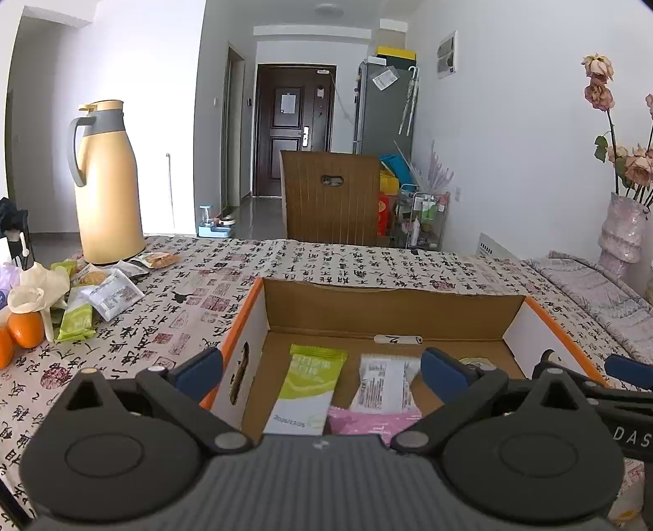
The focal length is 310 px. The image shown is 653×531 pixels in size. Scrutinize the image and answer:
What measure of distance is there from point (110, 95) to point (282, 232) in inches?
88.35

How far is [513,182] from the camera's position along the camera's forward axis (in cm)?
119.1

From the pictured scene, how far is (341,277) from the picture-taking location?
0.501 m

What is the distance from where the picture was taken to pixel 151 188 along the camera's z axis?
7.990ft

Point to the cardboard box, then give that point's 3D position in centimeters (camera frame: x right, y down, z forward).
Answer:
[395, 303], at (7.5, 4.1, 33.1)

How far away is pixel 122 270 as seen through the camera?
0.437 meters

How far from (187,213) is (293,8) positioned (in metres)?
2.798

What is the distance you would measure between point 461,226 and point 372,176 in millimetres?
866

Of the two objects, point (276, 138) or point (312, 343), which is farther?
point (276, 138)

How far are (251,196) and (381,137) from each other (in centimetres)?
226.7

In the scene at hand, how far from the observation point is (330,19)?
122.93 inches

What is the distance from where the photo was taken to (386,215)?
74.19 inches

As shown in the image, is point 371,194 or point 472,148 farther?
point 472,148

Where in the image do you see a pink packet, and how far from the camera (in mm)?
(369, 421), 219 mm

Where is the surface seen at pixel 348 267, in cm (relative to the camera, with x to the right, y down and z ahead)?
(3.9, 0.4, 54.3)

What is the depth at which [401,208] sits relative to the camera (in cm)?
213.2

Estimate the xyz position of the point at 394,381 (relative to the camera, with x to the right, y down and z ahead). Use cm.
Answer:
(6.0, 10.1, 25.5)

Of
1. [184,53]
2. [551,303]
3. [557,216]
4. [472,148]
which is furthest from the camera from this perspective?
[184,53]

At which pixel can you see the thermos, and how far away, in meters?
[105,182], 0.433 meters

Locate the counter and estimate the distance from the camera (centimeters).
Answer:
[196, 303], 39.1 centimeters

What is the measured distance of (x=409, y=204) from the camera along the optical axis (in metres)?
2.013

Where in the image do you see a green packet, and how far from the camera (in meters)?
(308, 390), 0.242 meters
